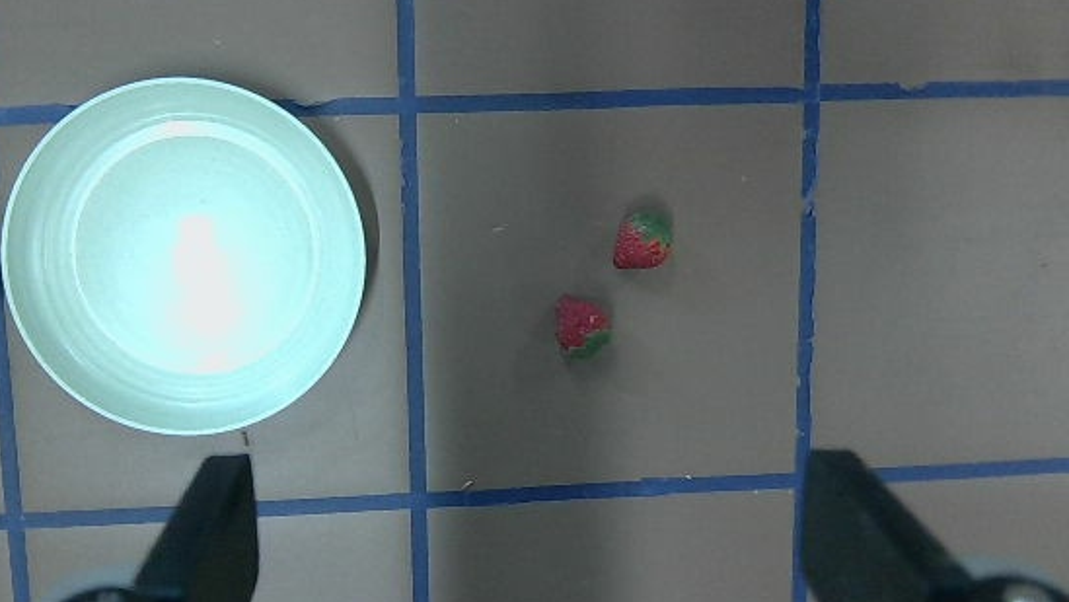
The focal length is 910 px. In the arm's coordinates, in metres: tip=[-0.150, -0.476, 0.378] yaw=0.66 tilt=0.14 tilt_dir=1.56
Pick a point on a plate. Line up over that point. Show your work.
Plate: at (184, 254)
Spot straight below the gripper: (440, 254)
Gap right in the picture ≈ -0.145 m
Gap up in the picture ≈ 0.004 m
Picture right, in the arm's axes = (cos(yaw), sin(yaw)) = (cos(0.66), sin(0.66)) = (0.790, 0.613)
Picture up, in the arm's axes = (-sin(yaw), cos(yaw)) = (-0.613, 0.790)
Move = gap right × picture right + gap up × picture up = -0.145 × (0.790, 0.613) + 0.004 × (-0.613, 0.790) = (-0.117, -0.086) m
Target = tip + move = (-0.150, -0.476) + (-0.117, -0.086) = (-0.267, -0.562) m
Length of the move = √((-0.117)² + (-0.086)²) = 0.145 m
Lined up before moving (within 0.02 m)? 0.145 ≥ 0.02, so no
